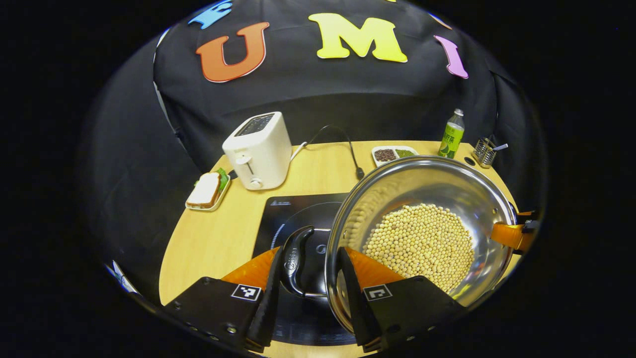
<question>I'd like to know the distance between the black induction cooktop located at 291,213 and the sandwich plate located at 205,192. (in inches) Roughly is fine.</question>
<answer>Roughly 11 inches</answer>
<question>I'd like to know the distance between the steel pot located at 422,179 and the white toaster located at 258,149. (in inches) Roughly is fine.</question>
<answer>Roughly 12 inches</answer>
<question>I'd like to know the distance between the spot at pixel 367,194 and the spot at pixel 409,240. (in inches) Roughly is fine.</question>
<answer>Roughly 4 inches</answer>
